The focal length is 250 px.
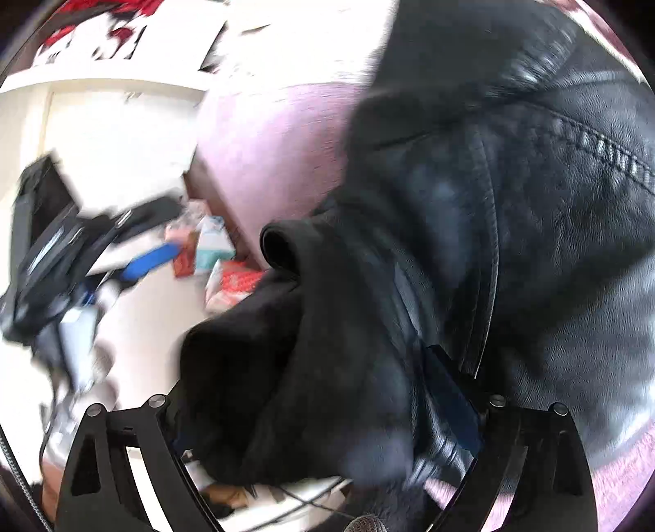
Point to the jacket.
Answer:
(552,245)

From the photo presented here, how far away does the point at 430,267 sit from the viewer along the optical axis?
0.139 metres
